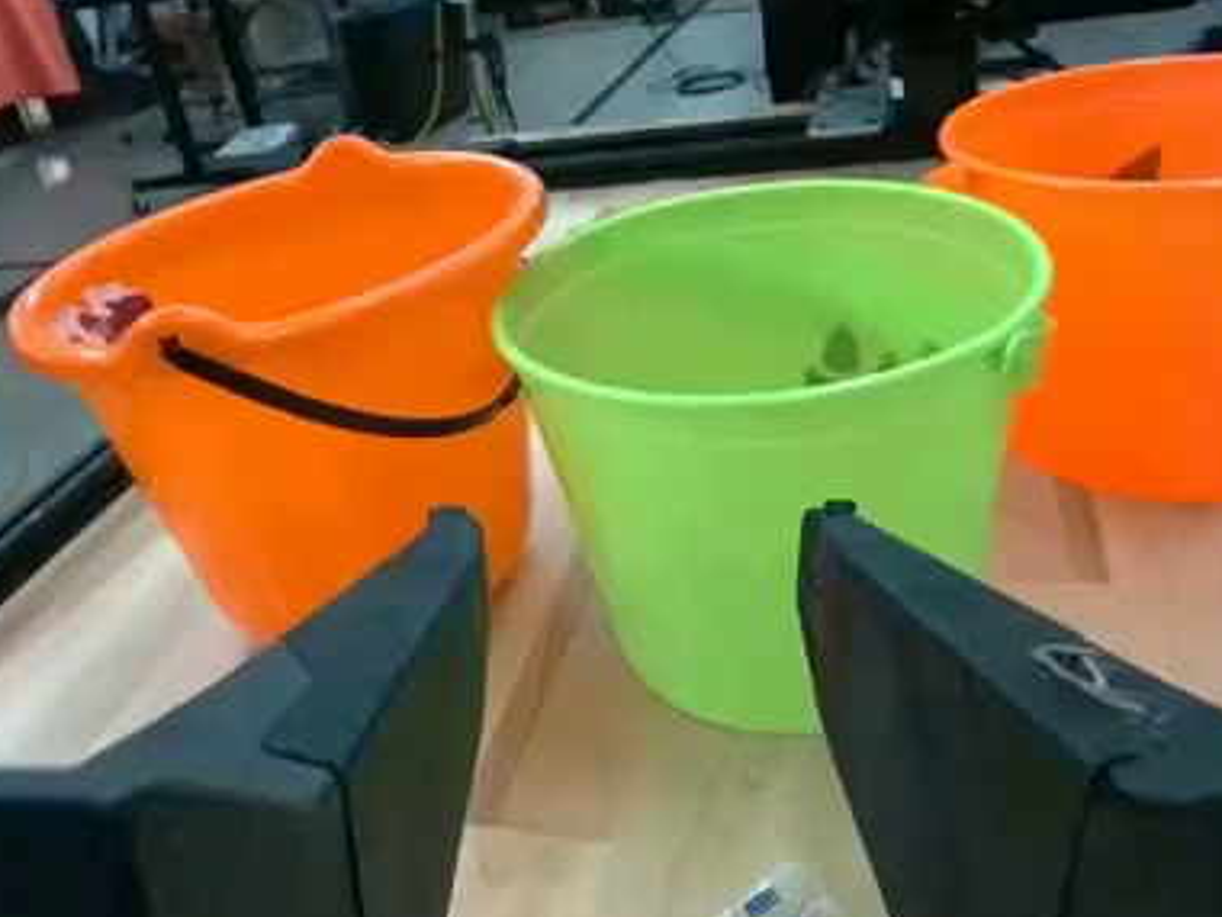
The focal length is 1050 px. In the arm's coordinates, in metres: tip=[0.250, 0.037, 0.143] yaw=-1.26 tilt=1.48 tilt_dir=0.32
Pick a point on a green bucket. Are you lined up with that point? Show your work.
Green bucket: at (770, 339)
Going straight down, the gripper lands: below the image
Gap right in the image ≈ 0.051 m
Gap up in the image ≈ 0.243 m
Image right, in the arm's axes = (cos(yaw), sin(yaw)) = (cos(-1.26), sin(-1.26)) = (0.306, -0.952)
Image up, in the arm's axes = (-sin(yaw), cos(yaw)) = (0.952, 0.306)
Move = gap right * image right + gap up * image up = 0.051 * (0.306, -0.952) + 0.243 * (0.952, 0.306) = (0.247, 0.026) m
Target = tip + move = (0.250, 0.037) + (0.247, 0.026) = (0.497, 0.063) m
Length of the move = sqrt(0.247^2 + 0.026^2) = 0.248 m
Lined up (within 0.02 m)? 0.248 >= 0.02, so no
